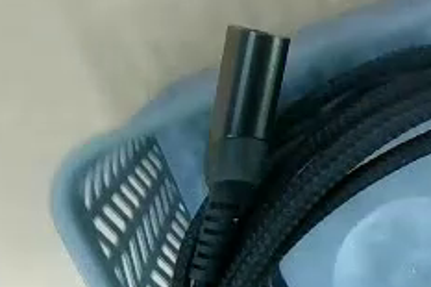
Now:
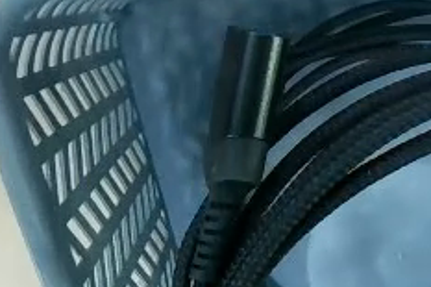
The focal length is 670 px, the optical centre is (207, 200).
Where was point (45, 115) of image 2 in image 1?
[112, 229]
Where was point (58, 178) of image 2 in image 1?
[130, 276]
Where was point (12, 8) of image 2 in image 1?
[79, 165]
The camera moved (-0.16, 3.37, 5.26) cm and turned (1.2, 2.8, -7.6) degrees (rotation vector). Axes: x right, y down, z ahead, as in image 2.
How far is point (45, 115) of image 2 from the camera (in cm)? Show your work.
Match in image 1: (112, 229)
Lens distortion: small
With the camera's turn undone = (112, 229) rotated by (-1.2, -2.8, 7.6) degrees = (74, 228)
Disparity in y = 228 − 115 = 113 px
Pixels from centre = 228 − 200 = 28 px
Depth = (focal length × move down − pixels from centre × move ahead) ÷ disparity = (670 × 3.37 − 28 × 5.26) ÷ 113 = (2257.9 − 147.28) ÷ 113 = 2110.62 ÷ 113 = 18.7 cm
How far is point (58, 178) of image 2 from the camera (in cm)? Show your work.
Match in image 1: (130, 276)
Lens distortion: small
With the camera's turn undone = (130, 276) rotated by (-1.2, -2.8, 7.6) degrees = (86, 278)
Disparity in y = 278 − 178 = 100 px
Pixels from centre = 278 − 200 = 78 px
Depth = (focal length × move down − pixels from centre × move ahead) ÷ disparity = (670 × 3.37 − 78 × 5.26) ÷ 100 = (2257.9 − 410.28) ÷ 100 = 1847.62 ÷ 100 = 18.5 cm
